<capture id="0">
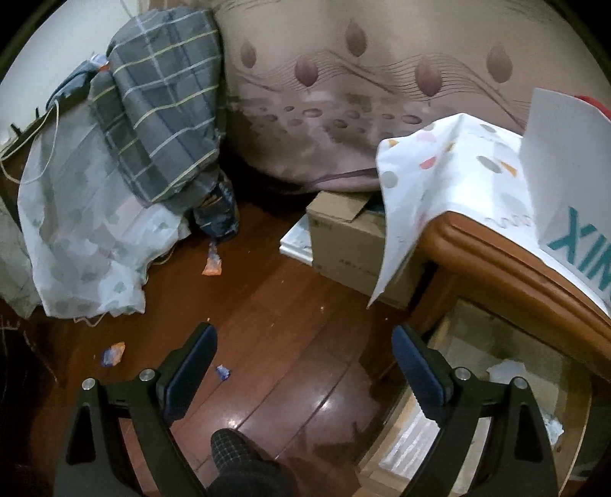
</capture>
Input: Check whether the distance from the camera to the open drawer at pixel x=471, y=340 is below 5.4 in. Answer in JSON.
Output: {"result": false}
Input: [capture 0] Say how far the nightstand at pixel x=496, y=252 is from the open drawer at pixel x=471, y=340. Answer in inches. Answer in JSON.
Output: {"result_in": 9.3}
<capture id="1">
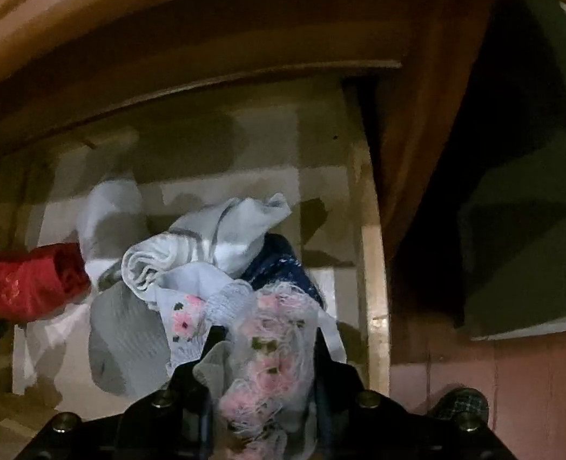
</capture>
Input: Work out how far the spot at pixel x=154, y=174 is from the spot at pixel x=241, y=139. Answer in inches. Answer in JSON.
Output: {"result_in": 3.3}
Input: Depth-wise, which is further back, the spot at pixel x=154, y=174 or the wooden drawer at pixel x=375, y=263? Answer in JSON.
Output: {"result": "spot at pixel x=154, y=174"}
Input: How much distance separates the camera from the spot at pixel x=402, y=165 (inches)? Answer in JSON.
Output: {"result_in": 6.6}
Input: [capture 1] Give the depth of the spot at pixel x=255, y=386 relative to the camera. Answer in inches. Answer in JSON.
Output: {"result_in": 3.7}
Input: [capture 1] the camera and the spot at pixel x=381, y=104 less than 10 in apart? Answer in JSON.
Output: {"result": true}
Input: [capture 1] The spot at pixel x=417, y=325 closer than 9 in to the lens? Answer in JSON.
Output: {"result": false}
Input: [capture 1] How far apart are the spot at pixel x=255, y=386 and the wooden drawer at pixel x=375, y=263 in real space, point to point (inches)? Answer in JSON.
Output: {"result_in": 3.4}
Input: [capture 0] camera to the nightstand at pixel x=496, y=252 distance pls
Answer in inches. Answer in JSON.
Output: {"result_in": 4.4}
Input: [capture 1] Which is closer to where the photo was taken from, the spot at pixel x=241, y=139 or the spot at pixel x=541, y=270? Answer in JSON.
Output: {"result": "spot at pixel x=541, y=270"}
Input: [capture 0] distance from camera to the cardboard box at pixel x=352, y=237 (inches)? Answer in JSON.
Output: {"result_in": 20.0}
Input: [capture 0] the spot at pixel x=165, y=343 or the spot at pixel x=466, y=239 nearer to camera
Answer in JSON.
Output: {"result": "spot at pixel x=466, y=239"}
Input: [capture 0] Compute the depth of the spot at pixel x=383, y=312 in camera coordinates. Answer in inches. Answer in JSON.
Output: {"result_in": 23.6}
